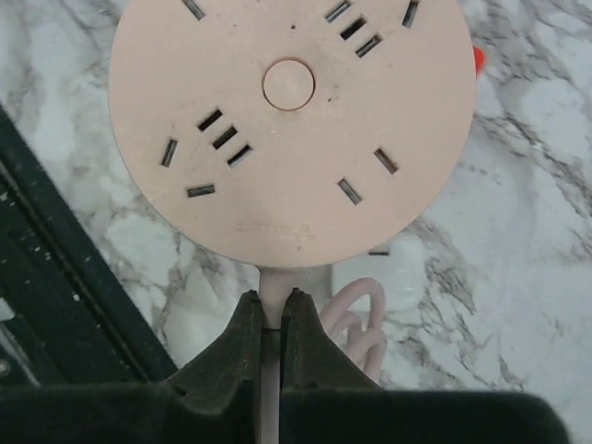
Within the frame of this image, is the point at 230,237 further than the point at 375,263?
No

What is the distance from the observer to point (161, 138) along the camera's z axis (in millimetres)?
123

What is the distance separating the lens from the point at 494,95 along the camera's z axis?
33.2 cm

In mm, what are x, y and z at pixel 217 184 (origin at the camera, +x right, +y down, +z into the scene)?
(-21, -10, 125)

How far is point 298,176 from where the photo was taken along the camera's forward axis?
0.409 ft

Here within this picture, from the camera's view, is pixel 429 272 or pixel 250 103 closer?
pixel 250 103

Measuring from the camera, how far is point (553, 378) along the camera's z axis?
1.116ft

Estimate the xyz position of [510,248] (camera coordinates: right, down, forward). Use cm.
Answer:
(15.9, 2.0, 33.6)

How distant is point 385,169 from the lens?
0.405 feet

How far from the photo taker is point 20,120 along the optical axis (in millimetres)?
329

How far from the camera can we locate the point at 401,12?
0.392 feet

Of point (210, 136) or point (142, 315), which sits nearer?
point (210, 136)

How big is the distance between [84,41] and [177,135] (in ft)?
0.845

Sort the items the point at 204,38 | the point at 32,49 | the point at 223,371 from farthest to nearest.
the point at 32,49 > the point at 204,38 > the point at 223,371

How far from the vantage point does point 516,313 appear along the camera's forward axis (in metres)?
0.338

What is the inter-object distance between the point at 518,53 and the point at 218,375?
0.339 meters

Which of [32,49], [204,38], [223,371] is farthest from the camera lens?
[32,49]

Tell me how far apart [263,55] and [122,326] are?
0.902 ft

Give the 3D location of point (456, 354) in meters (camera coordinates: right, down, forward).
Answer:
(0.121, 0.100, 0.339)

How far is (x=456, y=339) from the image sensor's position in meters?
0.338

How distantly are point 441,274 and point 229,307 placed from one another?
0.158 metres

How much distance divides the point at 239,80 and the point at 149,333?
0.264 m

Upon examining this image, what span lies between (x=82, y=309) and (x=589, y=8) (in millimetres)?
427
